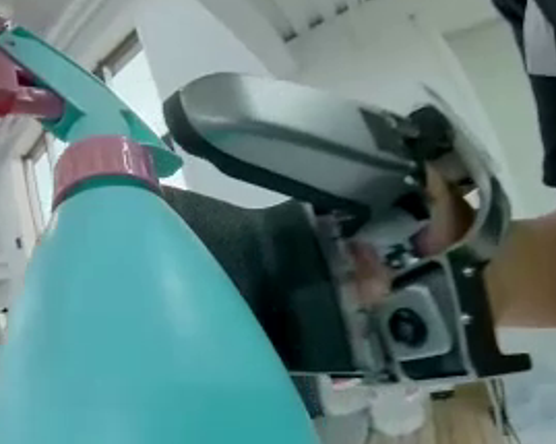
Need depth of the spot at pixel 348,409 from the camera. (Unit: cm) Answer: 167.5 centimeters.
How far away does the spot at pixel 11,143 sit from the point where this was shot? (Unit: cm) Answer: 450.4 centimeters.
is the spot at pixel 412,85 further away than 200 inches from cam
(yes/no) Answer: No.
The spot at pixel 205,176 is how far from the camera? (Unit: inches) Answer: 117.4 inches.
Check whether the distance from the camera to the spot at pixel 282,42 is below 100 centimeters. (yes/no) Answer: No.
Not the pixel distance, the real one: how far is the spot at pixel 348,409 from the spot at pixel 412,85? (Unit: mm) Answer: 2264 millimeters.
